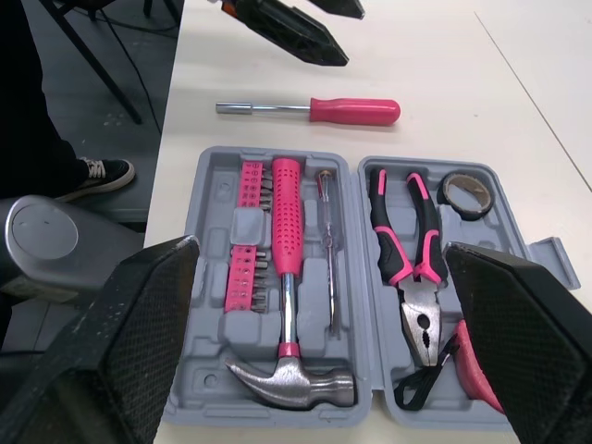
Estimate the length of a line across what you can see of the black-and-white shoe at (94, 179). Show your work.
Real span ≈ 10.0 cm
Endpoints: (90, 159), (98, 193)
Span in pixels = √((98 - 90)² + (193 - 159)²) = 35 px
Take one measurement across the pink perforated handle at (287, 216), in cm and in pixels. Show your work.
Real span ≈ 2.0 cm
Endpoints: (273, 216), (301, 216)
Span in pixels = 301 - 273 = 28 px
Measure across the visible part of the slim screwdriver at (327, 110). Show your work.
Real span ≈ 17.3 cm
Endpoints: (215, 108), (399, 112)
Span in pixels = √((399 - 215)² + (112 - 108)²) = 184 px
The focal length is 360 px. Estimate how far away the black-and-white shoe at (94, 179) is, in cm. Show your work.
Depth = focal length · real span / span in pixels = 360 · 10.0 / 35 = 102.9 cm
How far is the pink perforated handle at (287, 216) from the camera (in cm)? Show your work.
Depth = focal length · real span / span in pixels = 360 · 2.0 / 28 = 25.7 cm
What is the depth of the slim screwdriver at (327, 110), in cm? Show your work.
Depth = focal length · real span / span in pixels = 360 · 17.3 / 184 = 33.8 cm
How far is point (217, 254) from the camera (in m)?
0.255
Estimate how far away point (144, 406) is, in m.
0.065
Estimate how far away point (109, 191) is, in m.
1.111
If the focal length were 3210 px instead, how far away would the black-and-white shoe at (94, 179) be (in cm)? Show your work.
Depth = focal length · real span / span in pixels = 3210 · 10.0 / 35 = 917.1 cm
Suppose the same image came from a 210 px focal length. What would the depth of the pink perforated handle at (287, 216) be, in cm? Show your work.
Depth = focal length · real span / span in pixels = 210 · 2.0 / 28 = 15.0 cm
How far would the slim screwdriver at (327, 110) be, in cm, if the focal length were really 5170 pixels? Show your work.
Depth = focal length · real span / span in pixels = 5170 · 17.3 / 184 = 486.1 cm
